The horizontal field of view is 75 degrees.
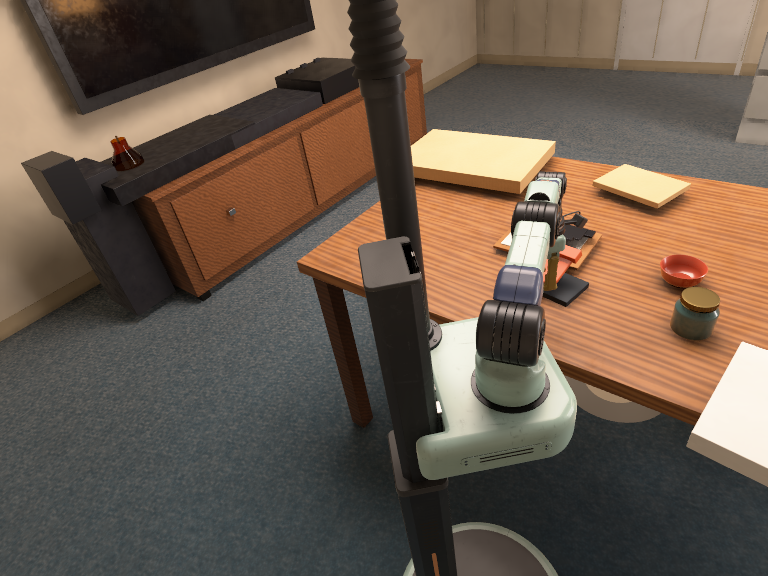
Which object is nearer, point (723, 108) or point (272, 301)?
point (272, 301)

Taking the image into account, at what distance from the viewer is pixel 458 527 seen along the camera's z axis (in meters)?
1.408

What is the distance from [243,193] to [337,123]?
0.815 metres

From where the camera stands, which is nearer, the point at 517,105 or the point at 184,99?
the point at 184,99

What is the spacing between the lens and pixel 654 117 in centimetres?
390.5

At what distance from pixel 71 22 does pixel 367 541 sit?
8.888 feet

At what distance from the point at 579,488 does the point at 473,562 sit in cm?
52.5

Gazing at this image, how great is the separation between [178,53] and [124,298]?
144.7cm

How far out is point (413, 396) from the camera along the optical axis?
688 millimetres

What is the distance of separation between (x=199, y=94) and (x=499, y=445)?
3.228m

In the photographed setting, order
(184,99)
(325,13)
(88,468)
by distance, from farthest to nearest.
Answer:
(325,13), (184,99), (88,468)

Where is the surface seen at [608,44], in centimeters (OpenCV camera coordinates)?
(216.2, -234.5, 484.4)

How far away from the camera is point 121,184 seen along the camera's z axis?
7.539ft

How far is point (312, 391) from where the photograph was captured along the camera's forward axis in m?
2.151

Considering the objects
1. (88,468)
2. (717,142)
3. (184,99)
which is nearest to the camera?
(88,468)

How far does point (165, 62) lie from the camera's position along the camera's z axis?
2.866 m

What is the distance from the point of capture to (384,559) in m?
1.561

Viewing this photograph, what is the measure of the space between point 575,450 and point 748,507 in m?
0.506

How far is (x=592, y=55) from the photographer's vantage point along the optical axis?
196.23 inches

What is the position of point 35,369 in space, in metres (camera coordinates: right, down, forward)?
(-1.746, 0.408, 2.521)

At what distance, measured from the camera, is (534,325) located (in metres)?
0.660

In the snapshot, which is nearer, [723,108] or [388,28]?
[388,28]

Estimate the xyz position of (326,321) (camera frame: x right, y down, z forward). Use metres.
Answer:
(-0.190, 0.111, 1.664)
